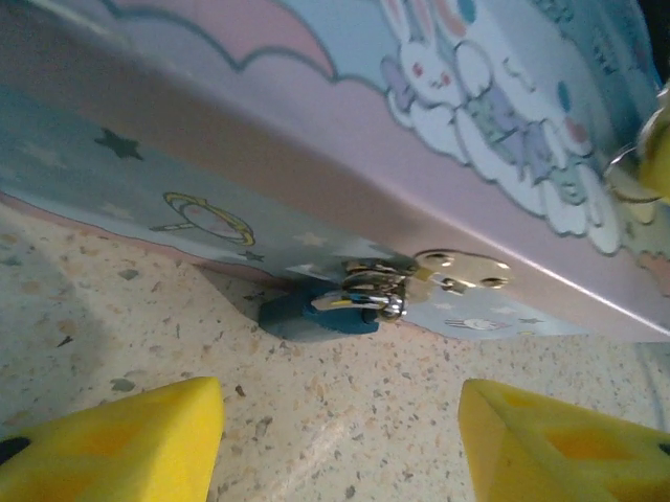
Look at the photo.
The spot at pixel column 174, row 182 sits seven centimetres from the camera.
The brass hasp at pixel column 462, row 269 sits eight centimetres from the camera.
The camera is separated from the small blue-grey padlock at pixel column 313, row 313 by ten centimetres.
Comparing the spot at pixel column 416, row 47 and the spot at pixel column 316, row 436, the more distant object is the spot at pixel column 316, row 436.
